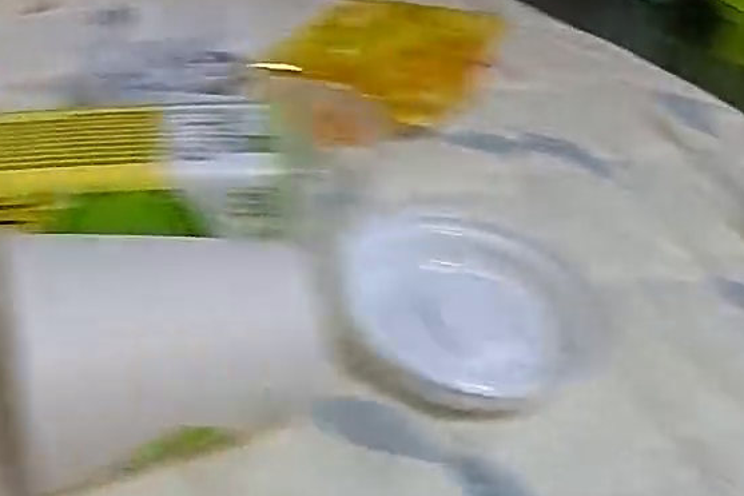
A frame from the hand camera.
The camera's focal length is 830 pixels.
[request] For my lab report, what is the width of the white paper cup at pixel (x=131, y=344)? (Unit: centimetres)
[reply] Close to 5.6 cm.
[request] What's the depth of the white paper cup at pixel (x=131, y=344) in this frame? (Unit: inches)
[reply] The camera is 7.6 in from the white paper cup at pixel (x=131, y=344).
